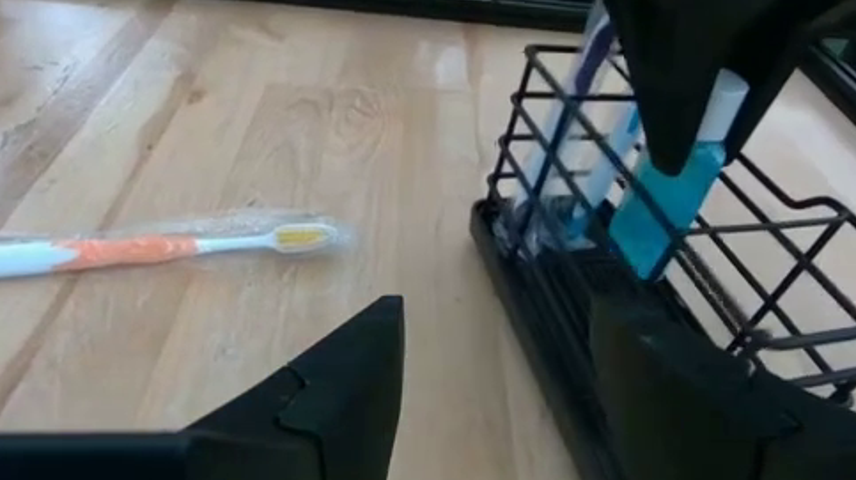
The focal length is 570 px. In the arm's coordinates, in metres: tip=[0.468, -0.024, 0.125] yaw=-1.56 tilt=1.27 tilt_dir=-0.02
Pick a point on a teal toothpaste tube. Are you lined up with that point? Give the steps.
Teal toothpaste tube: pixel (660, 215)
Where the gripper would land if lowered straight down: below the image
Offset right in the image ≈ 0.076 m
Offset up in the image ≈ 0.095 m
Image right, in the arm's axes = (cos(yaw), sin(yaw)) = (cos(-1.56), sin(-1.56)) = (0.011, -1.000)
Image up, in the arm's axes = (-sin(yaw), cos(yaw)) = (1.000, 0.011)
Move = offset right × image right + offset up × image up = 0.076 × (0.011, -1.000) + 0.095 × (1.000, 0.011) = (0.096, -0.075) m
Goal = tip + move = (0.468, -0.024) + (0.096, -0.075) = (0.564, -0.099) m
Length of the move = √(0.096² + (-0.075)²) = 0.122 m
Lined up (within 0.02 m)? 0.122 ≥ 0.02, so no
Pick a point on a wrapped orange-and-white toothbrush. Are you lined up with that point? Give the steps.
Wrapped orange-and-white toothbrush: pixel (121, 252)
Where the gripper would land if lowered straight down: below the image
Offset right in the image ≈ -0.146 m
Offset up in the image ≈ 0.118 m
Image right, in the arm's axes = (cos(yaw), sin(yaw)) = (cos(-1.56), sin(-1.56)) = (0.011, -1.000)
Image up, in the arm's axes = (-sin(yaw), cos(yaw)) = (1.000, 0.011)
Move = offset right × image right + offset up × image up = -0.146 × (0.011, -1.000) + 0.118 × (1.000, 0.011) = (0.116, 0.147) m
Goal = tip + move = (0.468, -0.024) + (0.116, 0.147) = (0.584, 0.123) m
Length of the move = √(0.116² + 0.147²) = 0.187 m
Lined up (within 0.02 m)? 0.187 ≥ 0.02, so no
